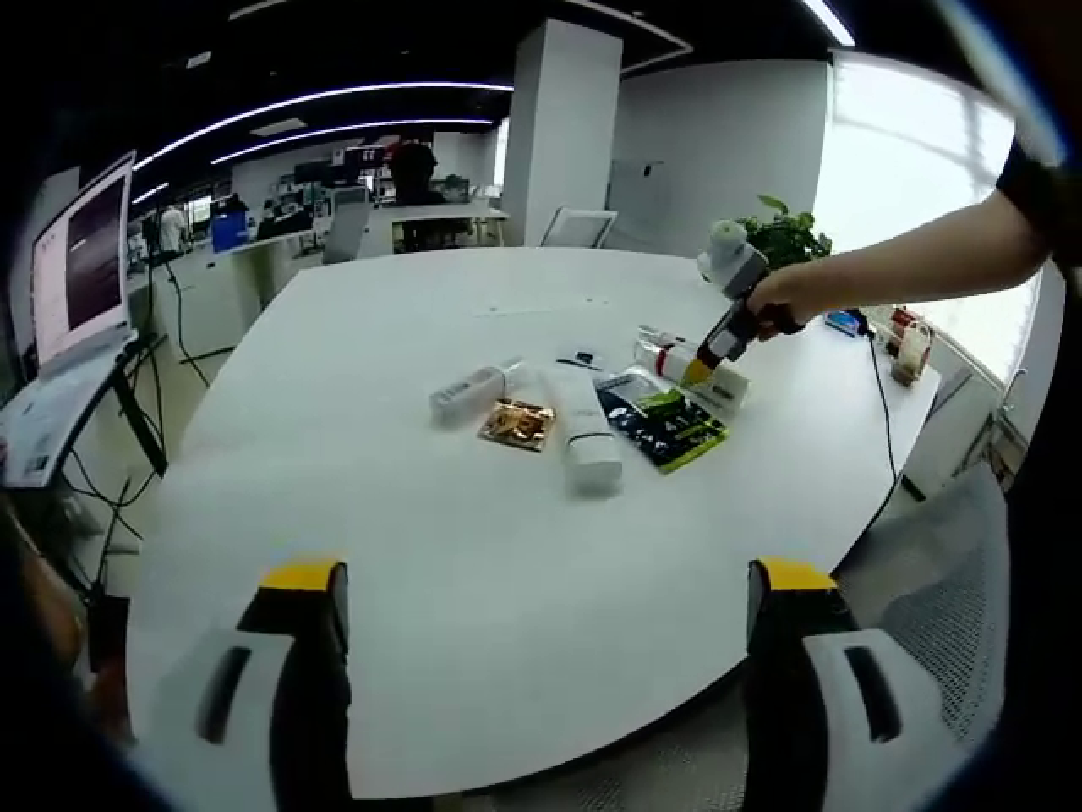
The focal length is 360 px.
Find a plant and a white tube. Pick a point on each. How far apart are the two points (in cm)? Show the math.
Plant: pixel (786, 241), depth ≈ 74.8 cm
White tube: pixel (595, 466), depth ≈ 28.6 cm
Gap in the image plane ≈ 79.7 cm
Depth gap = 74.8 - 28.6 = 46.2 cm
Distance = √(gap in the image plane² + depth gap²) = √(79.7² + 46.2²) = 92.1 cm
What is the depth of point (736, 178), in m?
2.143
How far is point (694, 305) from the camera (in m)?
0.788
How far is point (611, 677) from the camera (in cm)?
16.6
